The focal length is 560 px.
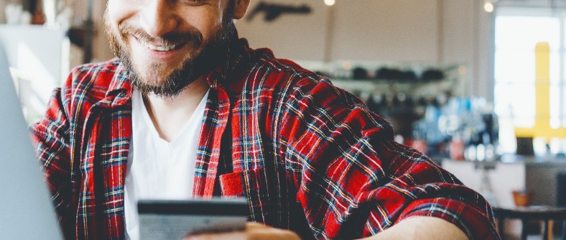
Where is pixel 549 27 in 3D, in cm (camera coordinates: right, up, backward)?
(339, 117, -728)

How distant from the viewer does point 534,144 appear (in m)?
7.26

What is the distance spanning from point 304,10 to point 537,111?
3244mm

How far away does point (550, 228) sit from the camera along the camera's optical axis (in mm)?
5039

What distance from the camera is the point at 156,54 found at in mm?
1079

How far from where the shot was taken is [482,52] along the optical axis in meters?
7.39

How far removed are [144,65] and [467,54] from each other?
6888mm

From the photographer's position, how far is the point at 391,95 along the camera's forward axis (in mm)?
7257

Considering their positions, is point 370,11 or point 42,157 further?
point 370,11

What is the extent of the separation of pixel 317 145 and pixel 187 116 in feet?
1.07

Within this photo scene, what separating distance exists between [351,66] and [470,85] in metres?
1.56

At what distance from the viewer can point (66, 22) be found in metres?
4.81

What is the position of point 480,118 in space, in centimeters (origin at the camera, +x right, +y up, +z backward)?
(169, 1, -488)

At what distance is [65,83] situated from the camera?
127cm

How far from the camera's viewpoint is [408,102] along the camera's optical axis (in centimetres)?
721

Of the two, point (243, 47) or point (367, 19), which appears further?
point (367, 19)

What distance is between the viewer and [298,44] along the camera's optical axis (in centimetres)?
740

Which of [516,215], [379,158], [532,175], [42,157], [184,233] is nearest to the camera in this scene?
[184,233]

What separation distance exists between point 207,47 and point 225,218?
0.71 meters

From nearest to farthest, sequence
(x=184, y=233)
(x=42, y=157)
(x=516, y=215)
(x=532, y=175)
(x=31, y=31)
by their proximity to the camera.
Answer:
(x=184, y=233), (x=42, y=157), (x=516, y=215), (x=31, y=31), (x=532, y=175)

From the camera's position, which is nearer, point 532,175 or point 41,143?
point 41,143

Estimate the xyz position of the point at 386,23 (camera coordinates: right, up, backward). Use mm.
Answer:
(1353, 1269, -7460)

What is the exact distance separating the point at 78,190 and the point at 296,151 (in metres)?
0.45
